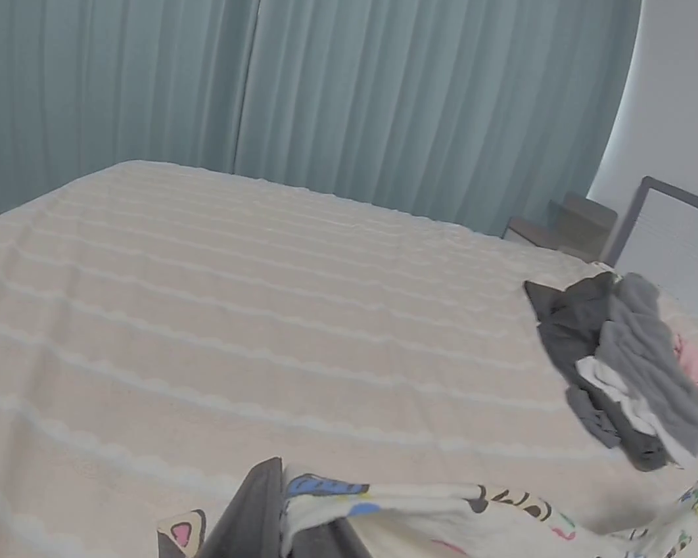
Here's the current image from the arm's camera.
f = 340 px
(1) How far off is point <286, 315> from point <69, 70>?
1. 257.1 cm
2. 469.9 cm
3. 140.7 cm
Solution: 3. 140.7 cm
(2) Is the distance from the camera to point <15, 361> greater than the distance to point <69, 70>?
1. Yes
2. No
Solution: 2. No
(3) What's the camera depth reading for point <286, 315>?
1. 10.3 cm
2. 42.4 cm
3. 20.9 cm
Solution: 2. 42.4 cm
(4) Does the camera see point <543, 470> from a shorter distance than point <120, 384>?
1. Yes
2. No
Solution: 2. No
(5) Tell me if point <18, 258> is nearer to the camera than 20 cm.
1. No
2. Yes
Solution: 1. No
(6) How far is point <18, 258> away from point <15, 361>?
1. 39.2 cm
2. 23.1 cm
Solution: 2. 23.1 cm
